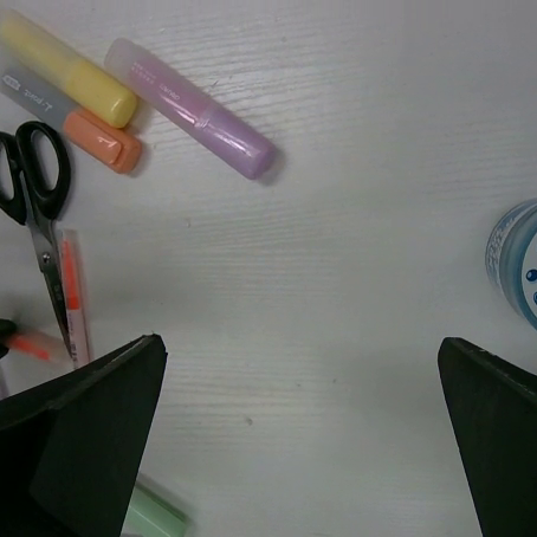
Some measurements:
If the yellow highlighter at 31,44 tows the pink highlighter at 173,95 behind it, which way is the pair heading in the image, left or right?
Left
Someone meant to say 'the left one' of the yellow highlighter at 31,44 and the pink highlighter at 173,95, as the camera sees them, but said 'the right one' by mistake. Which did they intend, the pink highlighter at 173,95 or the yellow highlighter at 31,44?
The yellow highlighter
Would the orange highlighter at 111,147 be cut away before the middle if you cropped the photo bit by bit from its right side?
No
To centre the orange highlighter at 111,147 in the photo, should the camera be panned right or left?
Left
